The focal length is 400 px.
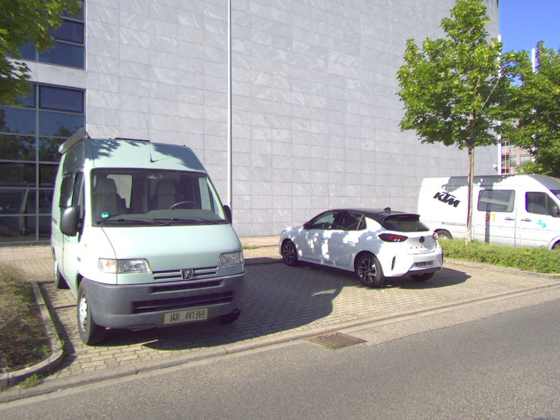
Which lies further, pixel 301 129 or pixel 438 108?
pixel 301 129

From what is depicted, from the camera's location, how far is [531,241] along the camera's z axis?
1046cm

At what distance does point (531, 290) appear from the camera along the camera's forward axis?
7.79 metres

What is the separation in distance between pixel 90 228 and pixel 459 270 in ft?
27.5

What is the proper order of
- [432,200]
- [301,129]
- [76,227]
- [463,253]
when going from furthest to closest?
1. [301,129]
2. [432,200]
3. [463,253]
4. [76,227]

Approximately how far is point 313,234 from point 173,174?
386 centimetres

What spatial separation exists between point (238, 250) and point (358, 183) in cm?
1761

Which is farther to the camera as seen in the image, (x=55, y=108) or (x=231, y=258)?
(x=55, y=108)

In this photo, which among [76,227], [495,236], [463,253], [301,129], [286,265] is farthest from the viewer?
[301,129]

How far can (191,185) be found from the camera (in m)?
6.20

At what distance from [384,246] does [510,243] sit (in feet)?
17.7

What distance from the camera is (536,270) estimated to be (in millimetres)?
9649

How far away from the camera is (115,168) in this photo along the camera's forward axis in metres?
5.05

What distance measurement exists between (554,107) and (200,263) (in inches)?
640

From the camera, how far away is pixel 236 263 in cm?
472

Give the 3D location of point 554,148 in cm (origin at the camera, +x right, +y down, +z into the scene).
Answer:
(994, -218, 1570)

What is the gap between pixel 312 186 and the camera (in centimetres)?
1991

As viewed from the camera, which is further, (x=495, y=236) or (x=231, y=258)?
(x=495, y=236)

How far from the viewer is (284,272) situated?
28.5 ft

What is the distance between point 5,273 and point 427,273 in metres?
7.97

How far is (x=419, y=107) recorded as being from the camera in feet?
39.0

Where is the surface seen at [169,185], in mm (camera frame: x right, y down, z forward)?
(-1749, -379, 6153)

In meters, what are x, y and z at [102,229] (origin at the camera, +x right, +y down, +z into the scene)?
(-1.92, 0.20, 4.14)
